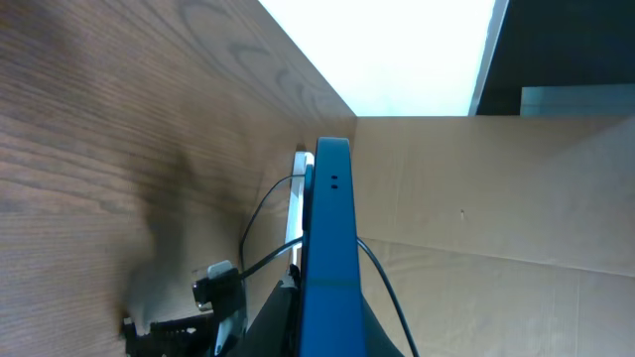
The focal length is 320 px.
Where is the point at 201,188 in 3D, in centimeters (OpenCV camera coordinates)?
(-16.2, 1.4, 44.1)

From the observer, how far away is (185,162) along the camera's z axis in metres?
0.41

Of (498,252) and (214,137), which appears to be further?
(498,252)

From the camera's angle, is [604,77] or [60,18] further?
[604,77]

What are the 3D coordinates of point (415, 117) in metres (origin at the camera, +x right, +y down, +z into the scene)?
(0.307, -0.198, 1.039)

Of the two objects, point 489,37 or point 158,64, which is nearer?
point 158,64

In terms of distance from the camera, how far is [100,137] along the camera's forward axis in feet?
1.00

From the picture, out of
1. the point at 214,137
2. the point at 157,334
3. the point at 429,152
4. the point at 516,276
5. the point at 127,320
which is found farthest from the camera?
the point at 429,152

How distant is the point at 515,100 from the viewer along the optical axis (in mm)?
937

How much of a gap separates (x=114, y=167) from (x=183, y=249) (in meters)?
0.14

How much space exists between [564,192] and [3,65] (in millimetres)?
1084

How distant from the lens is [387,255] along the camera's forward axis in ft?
3.31

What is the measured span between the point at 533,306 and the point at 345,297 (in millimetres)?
1009

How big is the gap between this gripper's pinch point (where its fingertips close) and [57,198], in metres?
0.29

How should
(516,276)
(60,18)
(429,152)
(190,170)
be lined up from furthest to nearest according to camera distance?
1. (429,152)
2. (516,276)
3. (190,170)
4. (60,18)

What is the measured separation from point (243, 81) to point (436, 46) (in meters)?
0.37

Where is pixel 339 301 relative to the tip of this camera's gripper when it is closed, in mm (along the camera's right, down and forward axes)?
(5, -7, -26)

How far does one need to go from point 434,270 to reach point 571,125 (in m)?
0.55

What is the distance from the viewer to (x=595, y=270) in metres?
0.81

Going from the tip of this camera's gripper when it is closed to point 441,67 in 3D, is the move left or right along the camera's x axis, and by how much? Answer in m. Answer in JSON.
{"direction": "right", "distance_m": 0.263}

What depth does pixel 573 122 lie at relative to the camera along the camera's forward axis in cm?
85.8

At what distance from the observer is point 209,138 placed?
17.63 inches

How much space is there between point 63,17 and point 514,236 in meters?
1.02

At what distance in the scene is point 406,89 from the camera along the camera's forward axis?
2.749ft

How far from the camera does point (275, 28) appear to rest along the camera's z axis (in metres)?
0.58

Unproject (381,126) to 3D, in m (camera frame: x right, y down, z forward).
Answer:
(0.206, -0.176, 1.083)

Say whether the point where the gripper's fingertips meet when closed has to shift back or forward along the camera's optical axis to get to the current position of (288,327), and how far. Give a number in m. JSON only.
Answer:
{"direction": "back", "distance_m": 0.024}
